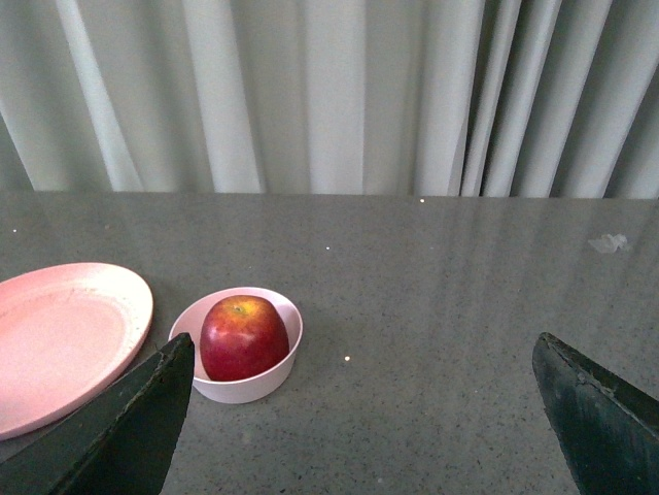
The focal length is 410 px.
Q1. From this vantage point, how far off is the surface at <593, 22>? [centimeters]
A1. 54.4 centimeters

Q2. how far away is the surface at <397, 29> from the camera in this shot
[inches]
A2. 23.0 inches

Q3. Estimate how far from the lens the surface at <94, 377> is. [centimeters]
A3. 38.6 centimeters

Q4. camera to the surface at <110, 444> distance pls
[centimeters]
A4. 6.7 centimeters

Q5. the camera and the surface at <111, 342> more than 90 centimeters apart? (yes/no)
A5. No

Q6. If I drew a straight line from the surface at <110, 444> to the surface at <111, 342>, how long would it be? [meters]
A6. 0.411 meters

